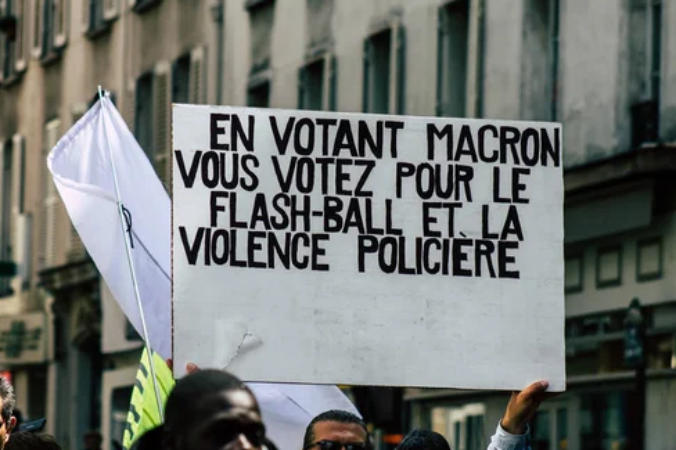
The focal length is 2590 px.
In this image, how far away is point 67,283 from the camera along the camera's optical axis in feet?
126

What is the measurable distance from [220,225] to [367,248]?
0.48m

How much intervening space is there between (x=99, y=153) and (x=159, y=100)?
25429 mm

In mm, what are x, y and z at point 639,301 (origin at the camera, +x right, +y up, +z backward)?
(2537, -642, -21820)

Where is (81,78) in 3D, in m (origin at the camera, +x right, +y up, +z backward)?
(-3.91, 2.24, -39.46)

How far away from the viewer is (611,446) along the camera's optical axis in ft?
73.9

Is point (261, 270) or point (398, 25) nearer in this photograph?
point (261, 270)

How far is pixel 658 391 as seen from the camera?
2160 centimetres

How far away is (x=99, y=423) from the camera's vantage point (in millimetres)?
38725

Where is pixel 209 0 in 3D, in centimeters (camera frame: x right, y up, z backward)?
(-168, 295, -3407)

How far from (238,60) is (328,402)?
2251cm

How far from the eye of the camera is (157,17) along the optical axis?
3644 cm

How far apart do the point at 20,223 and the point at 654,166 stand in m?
21.2

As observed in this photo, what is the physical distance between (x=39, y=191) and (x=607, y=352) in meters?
19.3

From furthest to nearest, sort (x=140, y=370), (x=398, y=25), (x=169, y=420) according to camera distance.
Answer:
(x=398, y=25) > (x=140, y=370) > (x=169, y=420)

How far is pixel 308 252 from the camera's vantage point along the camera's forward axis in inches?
322

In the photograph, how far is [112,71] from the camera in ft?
125

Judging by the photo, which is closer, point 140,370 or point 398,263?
point 398,263

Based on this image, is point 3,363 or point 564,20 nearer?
point 564,20

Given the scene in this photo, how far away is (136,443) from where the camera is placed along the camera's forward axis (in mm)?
4790

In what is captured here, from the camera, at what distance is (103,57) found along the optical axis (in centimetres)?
3868

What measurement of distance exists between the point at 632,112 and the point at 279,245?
46.5 ft

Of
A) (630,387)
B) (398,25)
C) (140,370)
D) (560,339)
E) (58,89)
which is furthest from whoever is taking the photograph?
(58,89)
